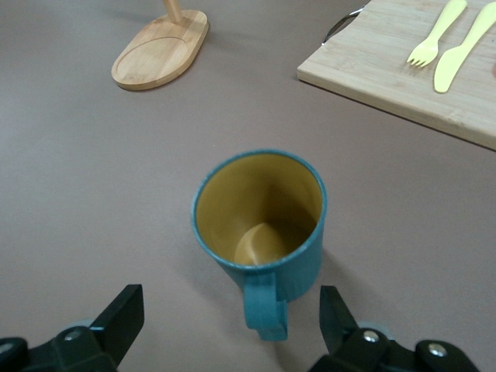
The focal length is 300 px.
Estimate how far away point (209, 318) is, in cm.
24.1
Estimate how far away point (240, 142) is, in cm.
34.6
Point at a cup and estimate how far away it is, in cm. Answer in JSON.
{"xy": [259, 207], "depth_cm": 25.2}
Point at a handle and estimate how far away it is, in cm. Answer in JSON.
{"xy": [266, 313], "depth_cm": 15.5}
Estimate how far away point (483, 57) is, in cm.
32.6
